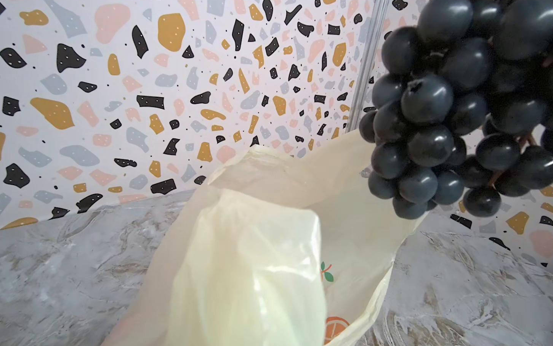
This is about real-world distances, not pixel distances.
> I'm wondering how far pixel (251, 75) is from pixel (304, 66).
17.4 cm.
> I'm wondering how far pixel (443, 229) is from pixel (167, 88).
73.2 cm.
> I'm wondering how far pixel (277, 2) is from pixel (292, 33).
7.8 cm.
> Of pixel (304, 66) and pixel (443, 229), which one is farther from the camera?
Pixel (304, 66).
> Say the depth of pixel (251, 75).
66.5 cm.
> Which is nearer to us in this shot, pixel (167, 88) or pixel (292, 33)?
Pixel (167, 88).
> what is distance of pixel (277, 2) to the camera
63.1 cm.
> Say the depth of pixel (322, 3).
70.2 cm.
